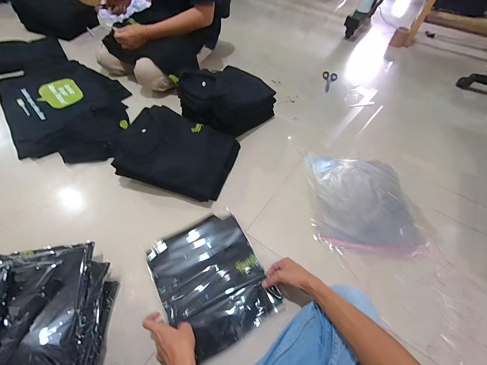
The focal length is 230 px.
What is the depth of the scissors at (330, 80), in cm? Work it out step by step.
Opposite edges: (326, 70), (326, 93)
Actual span across the view ≈ 12.2 cm
Apparent span = 93 − 70 = 23 px
Distance = focal length × actual span / apparent span = 230 × 12.2 / 23 = 122.0 cm
